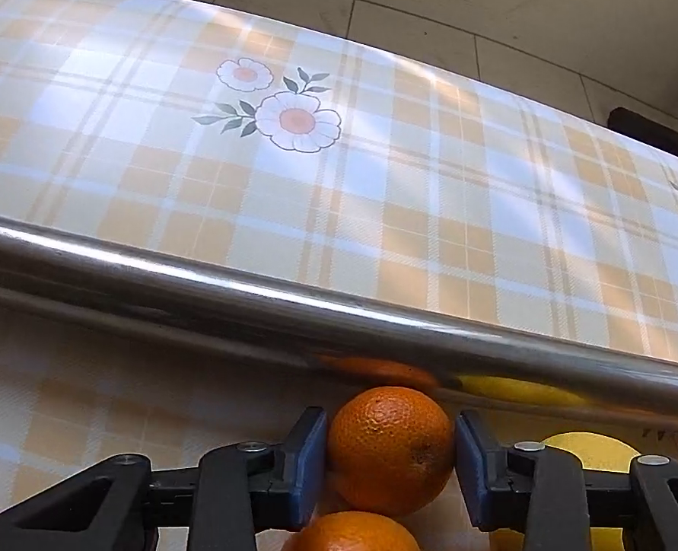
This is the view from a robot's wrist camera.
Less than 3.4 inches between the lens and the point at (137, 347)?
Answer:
no
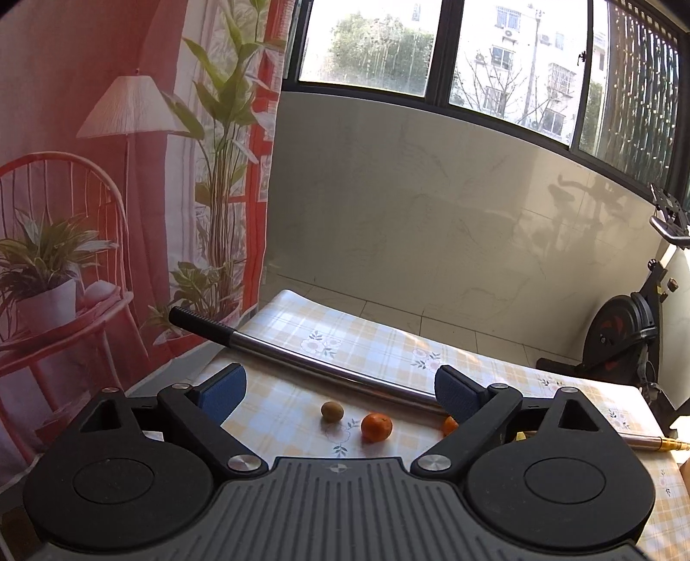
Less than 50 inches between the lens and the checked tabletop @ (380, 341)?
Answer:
yes
